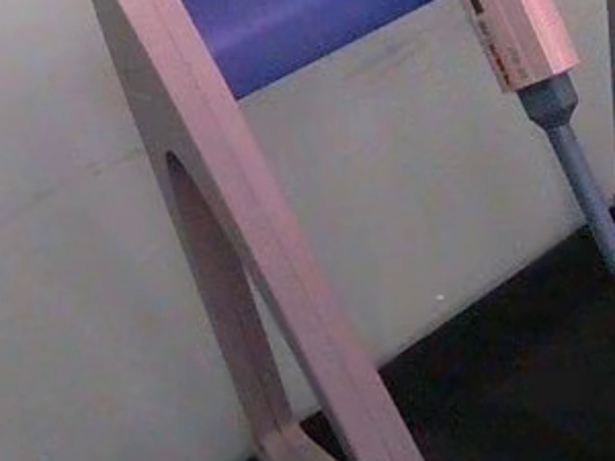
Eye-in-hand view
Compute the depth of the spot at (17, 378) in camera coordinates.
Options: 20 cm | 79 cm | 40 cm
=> 40 cm
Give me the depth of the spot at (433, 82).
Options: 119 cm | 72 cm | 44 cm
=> 44 cm
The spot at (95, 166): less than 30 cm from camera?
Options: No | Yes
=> No
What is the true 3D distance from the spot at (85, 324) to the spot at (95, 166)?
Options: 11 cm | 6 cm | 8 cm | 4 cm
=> 8 cm
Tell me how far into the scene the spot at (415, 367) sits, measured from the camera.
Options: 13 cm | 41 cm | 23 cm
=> 41 cm
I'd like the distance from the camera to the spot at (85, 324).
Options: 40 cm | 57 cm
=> 40 cm
